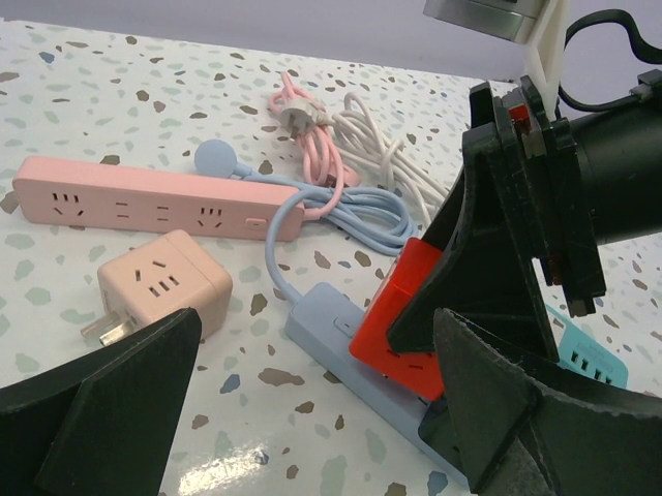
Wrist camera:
**depth of the pink cube adapter at (x=167, y=284)
Roughly is fine. Tell me briefly.**
23cm, roughly.

**camera to the spot at (x=641, y=469) distance pls
Roughly is fine. Tell me briefly.**
Around 5cm.

**The light blue power strip at (x=331, y=327) — depth? Roughly is fine. Tell me briefly.**
Close to 28cm.

**For the log: distance between the pink cube adapter at (x=167, y=284) and the pink power strip at (x=154, y=203)? Roughly is fine. Answer in a sentence.**
My estimate is 9cm.

**Depth reading at the pink power strip at (x=154, y=203)? Roughly is fine. Tell me briefly.**
Around 30cm.

